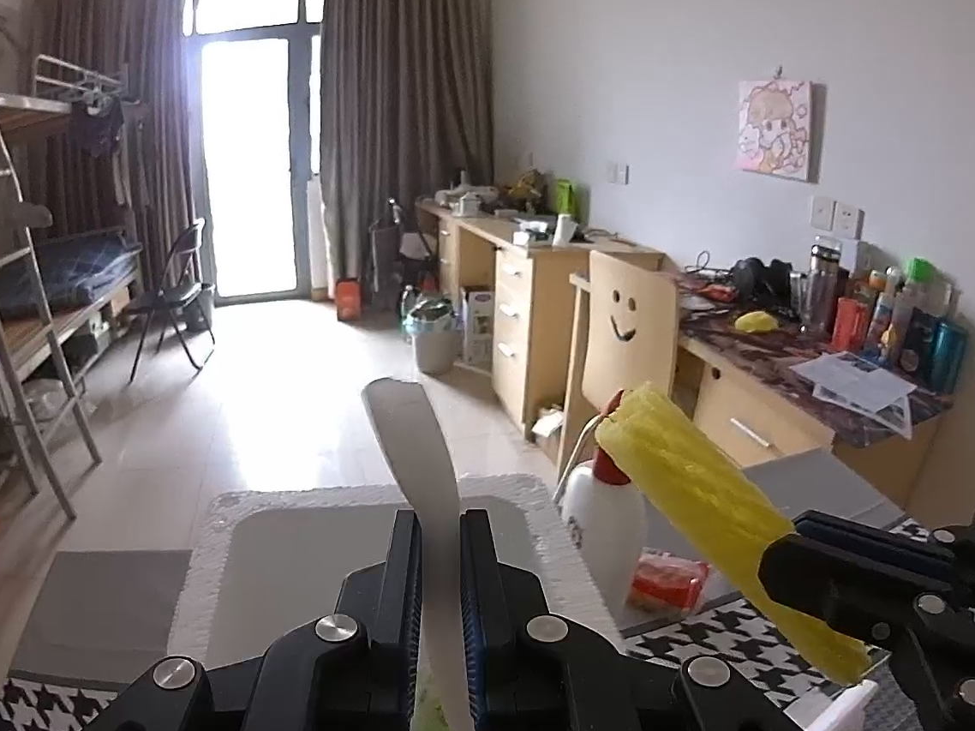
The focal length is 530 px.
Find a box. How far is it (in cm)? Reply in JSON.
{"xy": [479, 301], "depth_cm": 241.0}
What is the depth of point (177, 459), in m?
1.774
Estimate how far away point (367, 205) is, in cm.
322.1
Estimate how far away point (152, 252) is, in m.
2.912
